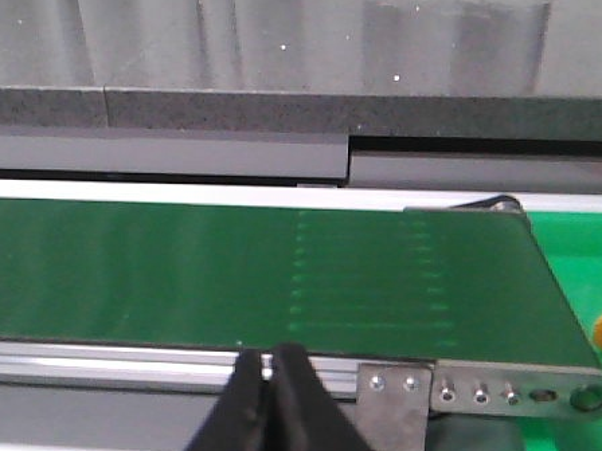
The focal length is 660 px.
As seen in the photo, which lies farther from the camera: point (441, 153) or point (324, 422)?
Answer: point (441, 153)
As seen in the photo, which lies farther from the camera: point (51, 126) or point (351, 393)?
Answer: point (51, 126)
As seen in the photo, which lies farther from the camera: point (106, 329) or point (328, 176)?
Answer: point (328, 176)
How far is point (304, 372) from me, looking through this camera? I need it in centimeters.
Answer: 10.2 cm
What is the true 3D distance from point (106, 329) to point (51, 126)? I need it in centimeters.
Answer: 34.4 cm
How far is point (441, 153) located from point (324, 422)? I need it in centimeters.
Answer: 56.1 cm
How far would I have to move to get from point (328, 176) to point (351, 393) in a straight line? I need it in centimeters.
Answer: 34.2 cm
